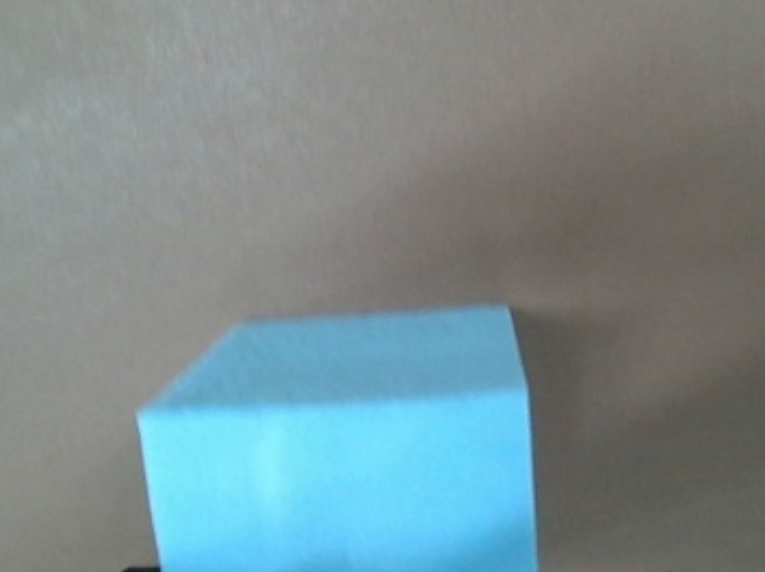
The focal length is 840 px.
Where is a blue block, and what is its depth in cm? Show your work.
Pixel: (339, 482)
Opposite edges: (158, 543), (532, 516)
Size in pixels = √((532 − 158)² + (543 − 516)²) = 375 px
Physical size ≈ 5.6 cm
Distance = focal length × physical size / size in pixels = 840 × 5.6 / 375 = 12.5 cm
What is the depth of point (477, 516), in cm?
12.4
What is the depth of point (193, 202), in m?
0.18
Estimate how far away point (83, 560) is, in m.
0.20
